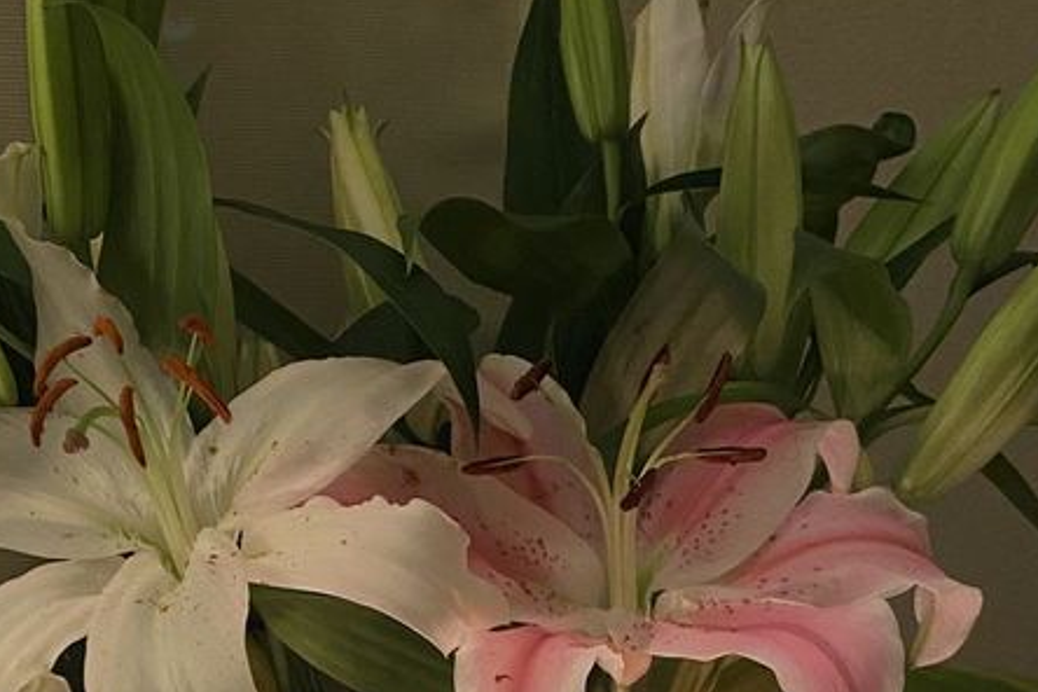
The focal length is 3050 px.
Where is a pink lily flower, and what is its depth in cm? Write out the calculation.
Location: (672, 573)
Opposite edges: (335, 494), (976, 616)
Span in pixels = √((976 - 335)² + (616 - 494)²) = 653 px
Physical span ≈ 17.4 cm
Distance = focal length × physical span / span in pixels = 3050 × 17.4 / 653 = 81.3 cm
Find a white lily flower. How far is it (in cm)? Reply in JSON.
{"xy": [169, 536], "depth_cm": 83.4}
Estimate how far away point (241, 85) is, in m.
1.080
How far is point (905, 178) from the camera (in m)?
0.900
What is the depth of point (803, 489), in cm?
82.4
